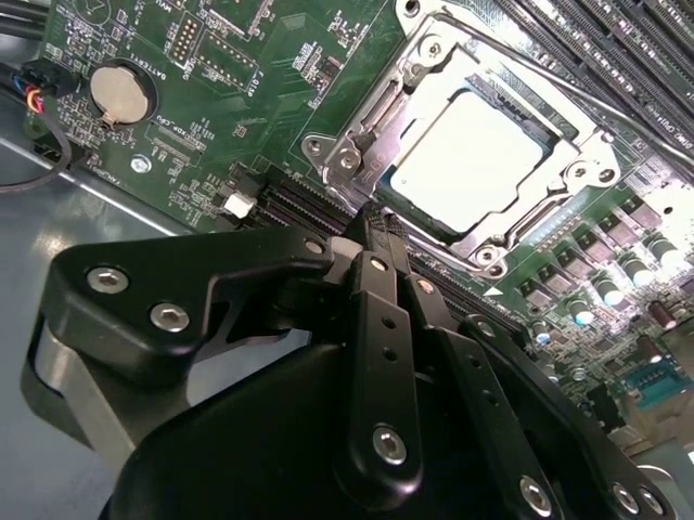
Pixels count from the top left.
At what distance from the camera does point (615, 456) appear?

87 millimetres

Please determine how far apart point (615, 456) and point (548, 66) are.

115 millimetres

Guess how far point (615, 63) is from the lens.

135 millimetres

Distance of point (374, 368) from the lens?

76 millimetres

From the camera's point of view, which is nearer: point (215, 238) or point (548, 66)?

point (215, 238)

